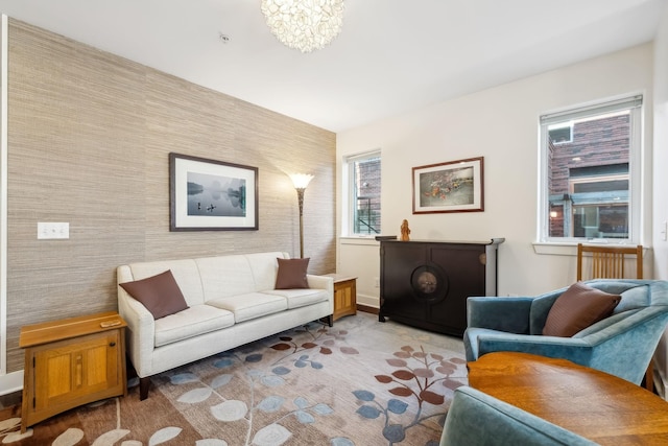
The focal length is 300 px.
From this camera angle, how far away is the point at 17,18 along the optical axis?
216cm

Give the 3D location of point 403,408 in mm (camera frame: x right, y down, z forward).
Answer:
(442, 1183, 1920)

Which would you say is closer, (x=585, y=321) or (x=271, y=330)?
(x=585, y=321)

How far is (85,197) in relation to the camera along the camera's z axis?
2.44 m

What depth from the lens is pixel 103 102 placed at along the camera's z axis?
255 centimetres

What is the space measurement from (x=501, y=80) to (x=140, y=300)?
390 cm

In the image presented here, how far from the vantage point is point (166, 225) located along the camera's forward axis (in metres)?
2.93

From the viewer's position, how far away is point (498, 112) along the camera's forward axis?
10.5 feet

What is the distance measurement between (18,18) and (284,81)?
1985 mm

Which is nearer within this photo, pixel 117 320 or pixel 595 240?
pixel 117 320

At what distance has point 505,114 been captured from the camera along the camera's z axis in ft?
10.4

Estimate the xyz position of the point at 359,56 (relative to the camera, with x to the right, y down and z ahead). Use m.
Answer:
(0.22, -1.45, 2.63)

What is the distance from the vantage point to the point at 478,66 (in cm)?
281

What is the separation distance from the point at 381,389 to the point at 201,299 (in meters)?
1.83

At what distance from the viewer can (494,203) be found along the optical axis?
3.25m

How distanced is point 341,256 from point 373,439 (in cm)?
305

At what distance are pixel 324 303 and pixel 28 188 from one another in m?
2.69

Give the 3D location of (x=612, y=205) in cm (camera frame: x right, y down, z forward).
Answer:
(250, -16, 271)

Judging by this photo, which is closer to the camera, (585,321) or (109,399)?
(585,321)

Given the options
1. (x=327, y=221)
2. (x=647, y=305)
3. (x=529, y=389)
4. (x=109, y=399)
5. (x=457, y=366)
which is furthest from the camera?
(x=327, y=221)

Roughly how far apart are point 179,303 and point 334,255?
2514mm

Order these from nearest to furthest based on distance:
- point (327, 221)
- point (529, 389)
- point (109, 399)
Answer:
1. point (529, 389)
2. point (109, 399)
3. point (327, 221)

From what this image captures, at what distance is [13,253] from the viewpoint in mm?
2135
